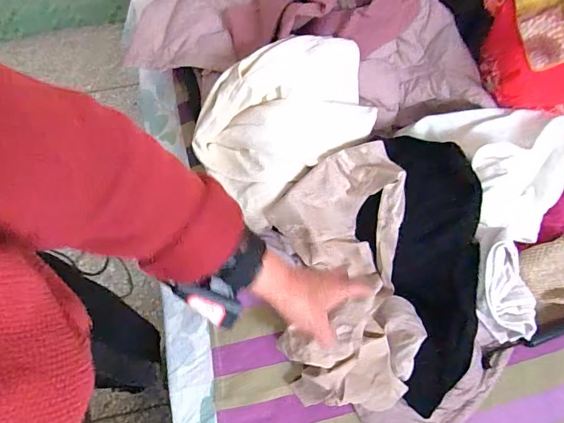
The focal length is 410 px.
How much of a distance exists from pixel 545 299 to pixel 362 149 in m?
0.384

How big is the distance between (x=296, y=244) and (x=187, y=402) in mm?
297

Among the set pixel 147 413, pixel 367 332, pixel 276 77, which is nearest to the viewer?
pixel 367 332

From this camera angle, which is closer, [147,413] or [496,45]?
[496,45]

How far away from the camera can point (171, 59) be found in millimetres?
732

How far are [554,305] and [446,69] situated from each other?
42.1 cm

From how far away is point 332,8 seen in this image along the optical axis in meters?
0.647

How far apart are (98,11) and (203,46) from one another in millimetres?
1104

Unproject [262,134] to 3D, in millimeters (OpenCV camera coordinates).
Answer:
(-29, -116, 623)

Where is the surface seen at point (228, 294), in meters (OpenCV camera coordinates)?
(-0.052, 0.080, 0.395)

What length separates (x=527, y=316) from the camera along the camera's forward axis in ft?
1.817

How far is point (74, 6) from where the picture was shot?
155.2cm

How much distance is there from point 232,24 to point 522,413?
792 mm

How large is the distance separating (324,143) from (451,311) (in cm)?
30.6

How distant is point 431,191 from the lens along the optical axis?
0.588 meters

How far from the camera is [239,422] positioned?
0.594 meters

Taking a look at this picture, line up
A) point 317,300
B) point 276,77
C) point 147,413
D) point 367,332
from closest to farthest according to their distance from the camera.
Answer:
point 317,300 < point 367,332 < point 276,77 < point 147,413

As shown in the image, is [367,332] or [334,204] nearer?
[367,332]

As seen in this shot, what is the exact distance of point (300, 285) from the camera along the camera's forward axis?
1.367ft

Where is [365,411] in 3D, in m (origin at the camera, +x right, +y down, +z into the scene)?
(0.117, 0.279, 0.572)

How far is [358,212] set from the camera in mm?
609

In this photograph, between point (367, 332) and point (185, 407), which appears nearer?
point (367, 332)

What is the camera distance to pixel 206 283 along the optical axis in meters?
0.387
